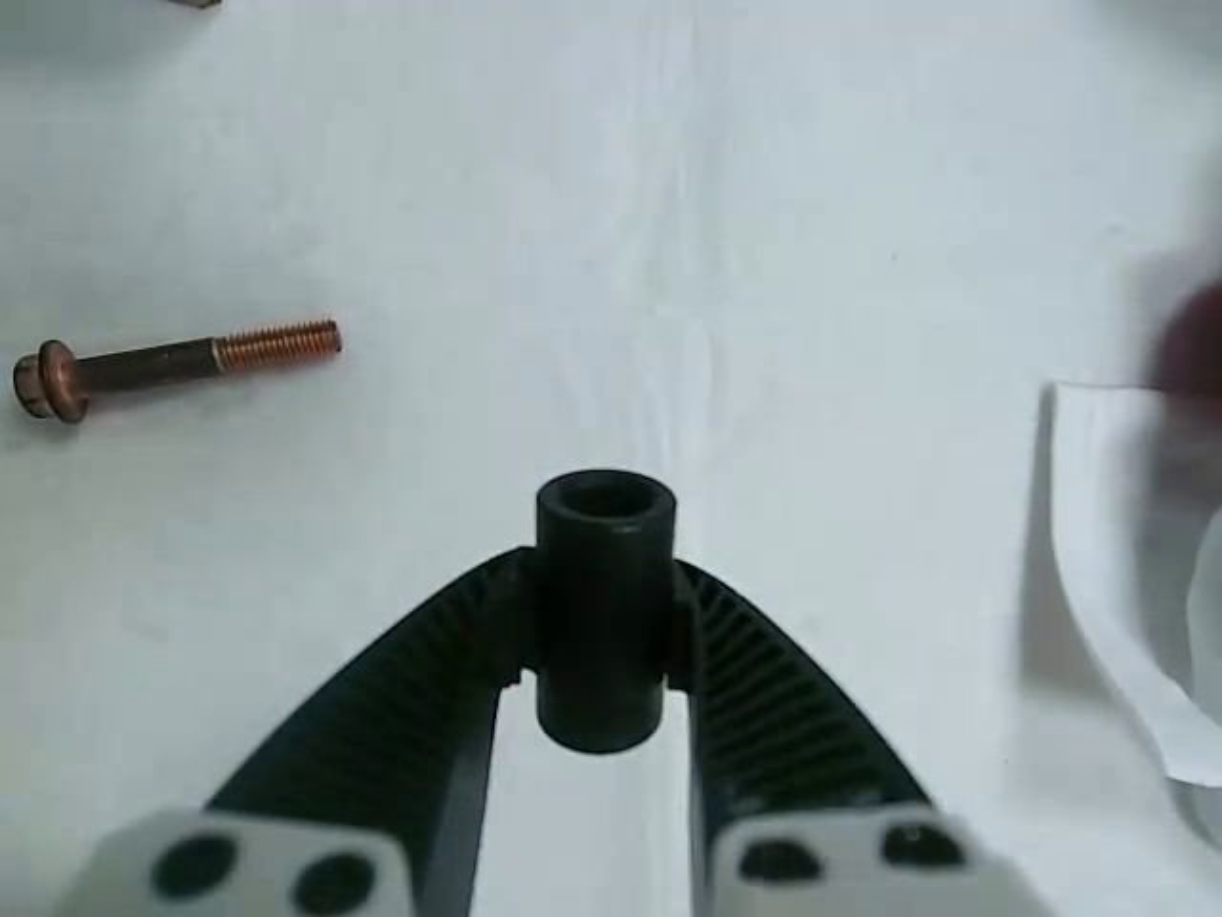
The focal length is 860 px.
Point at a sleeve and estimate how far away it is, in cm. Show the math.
Position in the image: (606, 572)
Edges: (606, 470), (606, 753)
Apparent span = 753 − 470 = 283 px
Real span ≈ 4.2 cm
Distance = focal length × real span ÷ apparent span = 860 × 4.2 ÷ 283 = 12.8 cm
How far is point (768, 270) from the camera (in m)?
0.237
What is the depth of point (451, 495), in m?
0.228
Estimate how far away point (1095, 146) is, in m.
0.247
